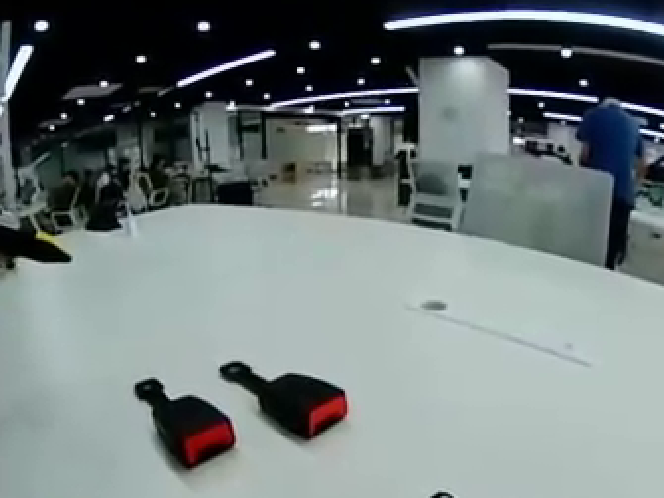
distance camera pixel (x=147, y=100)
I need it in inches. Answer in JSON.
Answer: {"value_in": 236.6}
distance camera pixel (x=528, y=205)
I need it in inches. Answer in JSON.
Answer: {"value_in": 43.6}
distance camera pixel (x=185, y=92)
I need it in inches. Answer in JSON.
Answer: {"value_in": 245.0}
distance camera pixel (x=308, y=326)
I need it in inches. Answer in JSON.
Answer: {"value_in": 21.4}
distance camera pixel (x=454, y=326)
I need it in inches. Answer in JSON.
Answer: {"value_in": 21.8}
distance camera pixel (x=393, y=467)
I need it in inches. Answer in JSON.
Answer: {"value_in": 11.2}
